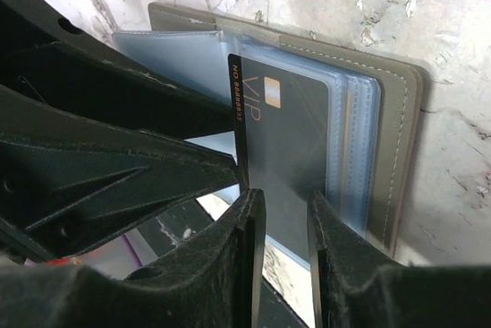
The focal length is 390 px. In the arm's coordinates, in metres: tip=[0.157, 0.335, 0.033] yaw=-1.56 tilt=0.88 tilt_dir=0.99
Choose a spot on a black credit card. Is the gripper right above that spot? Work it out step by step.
Black credit card: pixel (279, 99)
Where the gripper would land: (302, 188)
Error right in the image ~ -0.010 m
Error up in the image ~ 0.035 m
Image right, in the arm's axes = (cos(yaw), sin(yaw)) = (cos(-1.56), sin(-1.56)) = (0.011, -1.000)
Image up, in the arm's axes = (-sin(yaw), cos(yaw)) = (1.000, 0.011)
Move = error right * image right + error up * image up = -0.010 * (0.011, -1.000) + 0.035 * (1.000, 0.011) = (0.035, 0.010) m
Target = tip + move = (0.157, 0.335) + (0.035, 0.010) = (0.192, 0.345) m
Length of the move = sqrt(0.035**2 + 0.010**2) = 0.036 m
Lined up (within 0.02 m)? 0.036 >= 0.02, so no
